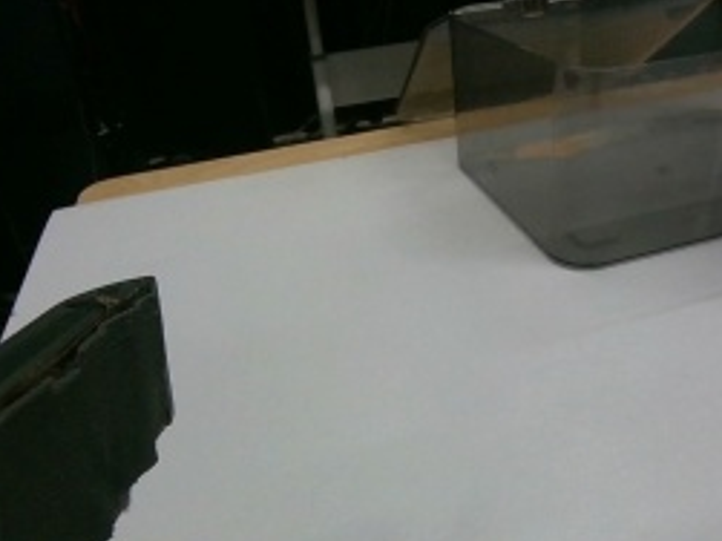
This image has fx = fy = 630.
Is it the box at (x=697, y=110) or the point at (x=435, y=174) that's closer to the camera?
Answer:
the box at (x=697, y=110)
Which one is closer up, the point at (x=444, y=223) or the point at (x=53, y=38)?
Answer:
the point at (x=444, y=223)
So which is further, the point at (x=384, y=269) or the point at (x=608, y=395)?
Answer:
the point at (x=384, y=269)
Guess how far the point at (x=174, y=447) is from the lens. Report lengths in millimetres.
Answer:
239 mm
